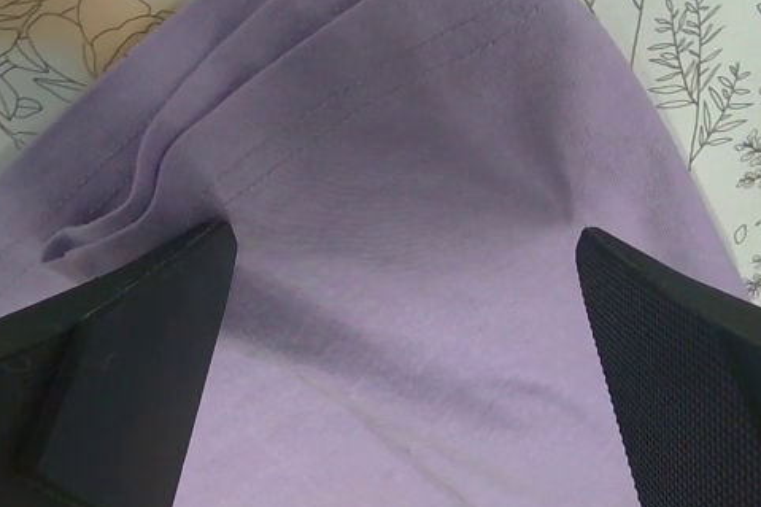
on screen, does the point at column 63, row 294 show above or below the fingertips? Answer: In the frame, the point at column 63, row 294 is below the fingertips.
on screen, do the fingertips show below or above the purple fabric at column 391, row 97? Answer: In the photo, the fingertips are below the purple fabric at column 391, row 97.
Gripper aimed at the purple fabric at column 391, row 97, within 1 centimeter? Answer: no
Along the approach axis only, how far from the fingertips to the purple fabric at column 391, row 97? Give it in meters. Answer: It's 0.018 meters.
